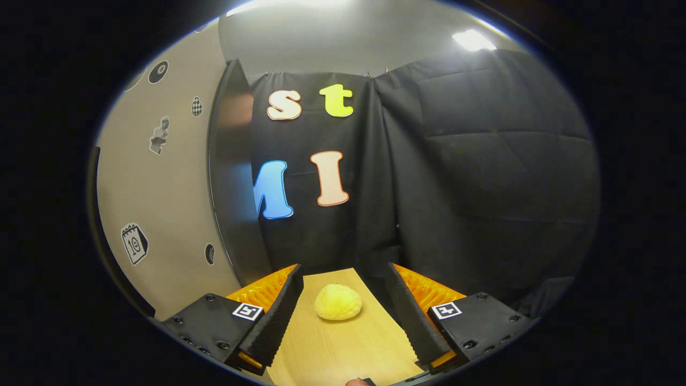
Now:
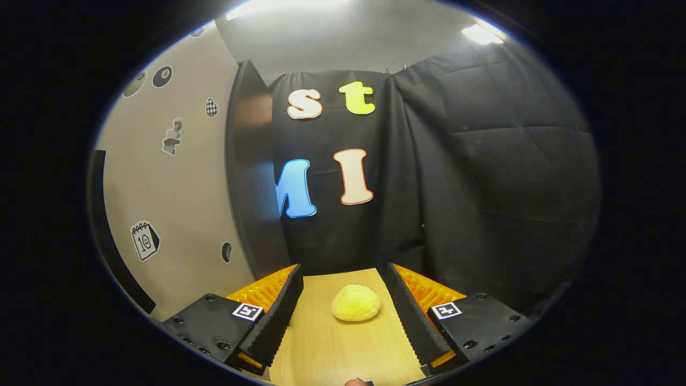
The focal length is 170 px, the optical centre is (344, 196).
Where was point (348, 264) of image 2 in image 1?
[326, 264]
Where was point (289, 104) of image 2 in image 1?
[269, 104]
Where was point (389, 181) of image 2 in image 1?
[364, 183]
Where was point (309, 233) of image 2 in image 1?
[286, 234]
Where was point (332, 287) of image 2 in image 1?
[312, 287]
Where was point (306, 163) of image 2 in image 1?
[284, 164]
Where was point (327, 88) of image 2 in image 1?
[307, 90]
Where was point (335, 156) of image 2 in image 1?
[312, 158]
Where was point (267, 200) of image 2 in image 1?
[245, 201]
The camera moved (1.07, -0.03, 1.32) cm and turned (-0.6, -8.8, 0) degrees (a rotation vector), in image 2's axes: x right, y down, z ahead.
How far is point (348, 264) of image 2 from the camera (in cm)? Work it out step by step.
Match in image 1: (326, 264)
Lens distortion: too large to triangulate
Depth by eye ≈ 85.0 cm
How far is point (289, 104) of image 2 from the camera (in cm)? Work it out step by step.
Match in image 1: (269, 104)
Lens distortion: too large to triangulate
Depth by eye ≈ 78.6 cm
